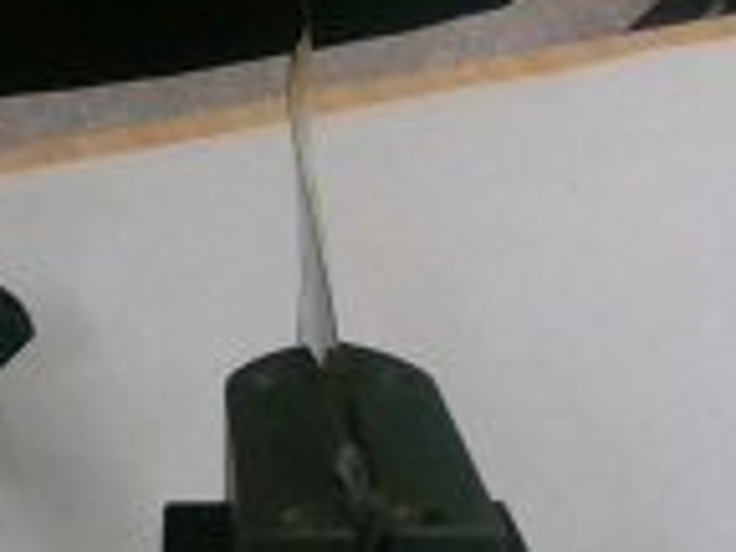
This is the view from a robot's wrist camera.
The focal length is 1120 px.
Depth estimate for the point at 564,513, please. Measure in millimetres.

approx. 333 millimetres

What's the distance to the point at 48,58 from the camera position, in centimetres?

approx. 113.3 centimetres

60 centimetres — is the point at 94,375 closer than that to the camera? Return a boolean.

true

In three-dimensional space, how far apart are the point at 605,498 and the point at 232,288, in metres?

approx. 0.142 metres

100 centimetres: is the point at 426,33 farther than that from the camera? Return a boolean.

true

